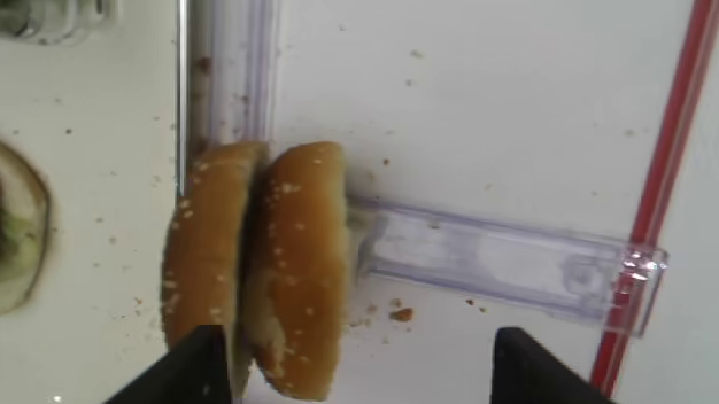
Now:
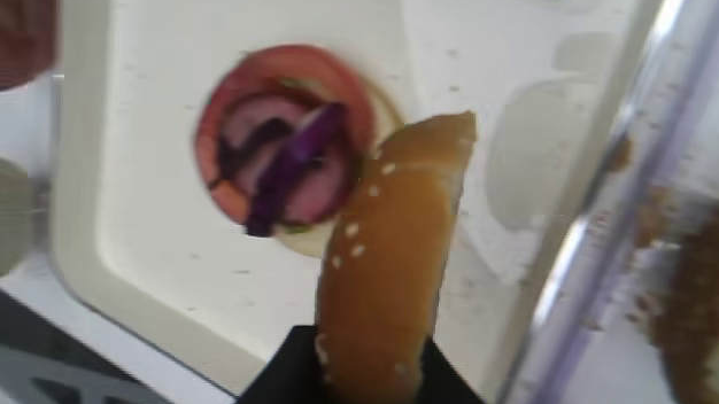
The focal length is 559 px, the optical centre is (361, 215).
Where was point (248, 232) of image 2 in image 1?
out of view
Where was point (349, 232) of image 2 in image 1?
moved
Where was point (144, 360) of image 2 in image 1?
out of view
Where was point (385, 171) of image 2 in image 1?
moved
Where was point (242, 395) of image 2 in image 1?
on the gripper
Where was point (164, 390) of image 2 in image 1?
out of view
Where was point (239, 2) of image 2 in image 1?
out of view
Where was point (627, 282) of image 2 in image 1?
hidden
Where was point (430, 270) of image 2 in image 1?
moved
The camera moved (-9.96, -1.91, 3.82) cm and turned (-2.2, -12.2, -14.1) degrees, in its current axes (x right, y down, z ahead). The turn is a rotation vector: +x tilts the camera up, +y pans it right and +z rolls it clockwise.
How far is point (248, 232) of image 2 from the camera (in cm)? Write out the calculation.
Match in image 1: out of view, so can't triangulate
Depth: about 25.0 cm
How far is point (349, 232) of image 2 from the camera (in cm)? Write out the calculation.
Match in image 1: it moved, so can't triangulate
Depth: about 9.1 cm
